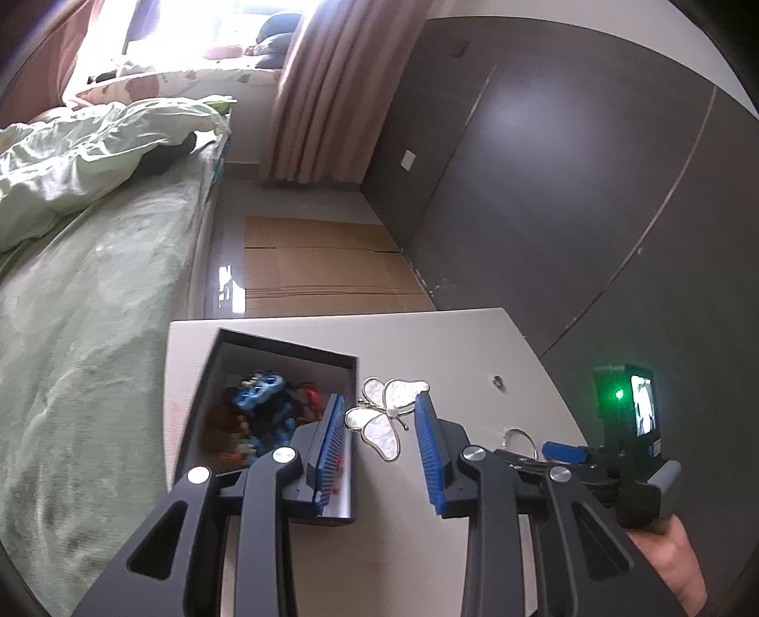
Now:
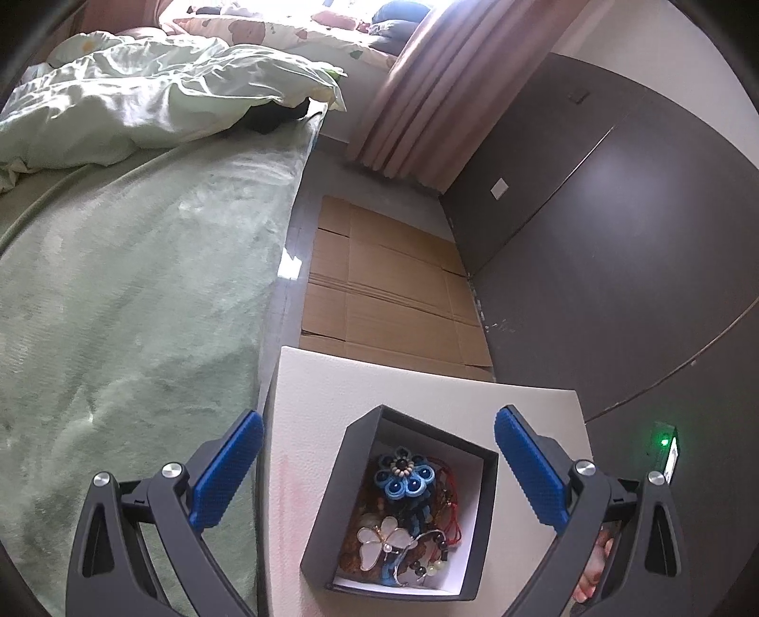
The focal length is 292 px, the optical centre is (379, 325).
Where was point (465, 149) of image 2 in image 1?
[369, 135]
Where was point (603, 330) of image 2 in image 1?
[537, 253]
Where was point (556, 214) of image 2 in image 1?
[463, 163]
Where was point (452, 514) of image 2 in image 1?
hidden
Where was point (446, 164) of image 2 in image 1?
[355, 155]
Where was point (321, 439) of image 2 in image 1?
hidden
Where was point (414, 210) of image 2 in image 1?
[336, 206]
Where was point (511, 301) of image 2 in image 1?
[445, 259]
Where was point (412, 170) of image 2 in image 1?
[325, 170]
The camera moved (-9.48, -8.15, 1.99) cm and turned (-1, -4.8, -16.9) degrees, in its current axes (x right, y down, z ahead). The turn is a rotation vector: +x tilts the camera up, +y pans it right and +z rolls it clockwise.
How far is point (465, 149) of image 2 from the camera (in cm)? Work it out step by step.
Match in image 1: (369, 135)
Lens distortion: too large to triangulate
Depth ~ 131.1 cm
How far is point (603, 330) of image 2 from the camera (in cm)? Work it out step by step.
Match in image 1: (537, 253)
Lens distortion: too large to triangulate
Depth ~ 65.3 cm
